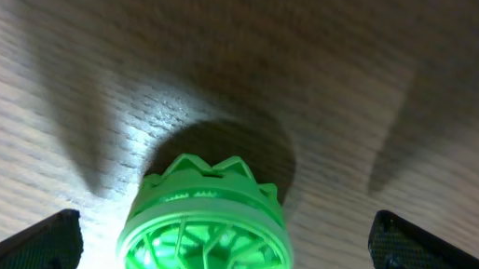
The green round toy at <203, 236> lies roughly 17 mm from the fingertips.
